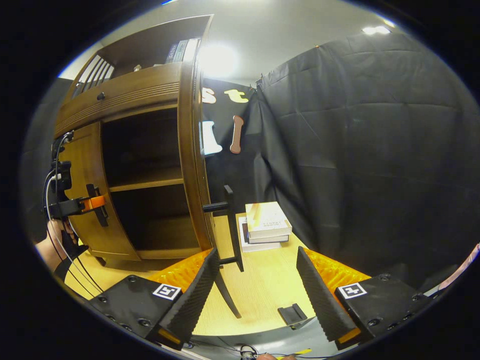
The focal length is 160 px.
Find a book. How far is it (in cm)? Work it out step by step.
Pixel: (268, 224)
Endpoints: (247, 223), (287, 219)
Apparent span = √((287 − 247)² + (223 − 219)²) = 40 px
Real span ≈ 16.7 cm
Distance = focal length × real span ÷ apparent span = 160 × 16.7 ÷ 40 = 66.8 cm
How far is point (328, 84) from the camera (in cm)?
68.5
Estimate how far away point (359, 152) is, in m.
0.644
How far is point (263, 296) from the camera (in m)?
0.364
